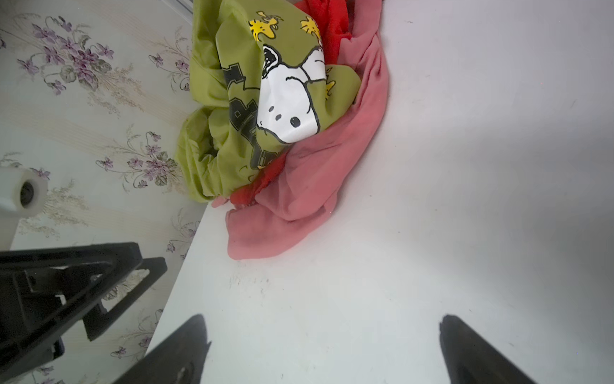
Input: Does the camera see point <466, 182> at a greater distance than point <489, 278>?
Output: yes
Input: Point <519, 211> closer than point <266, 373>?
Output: yes
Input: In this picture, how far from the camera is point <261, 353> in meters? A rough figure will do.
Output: around 0.28 m
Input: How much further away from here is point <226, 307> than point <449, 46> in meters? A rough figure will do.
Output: around 0.13 m
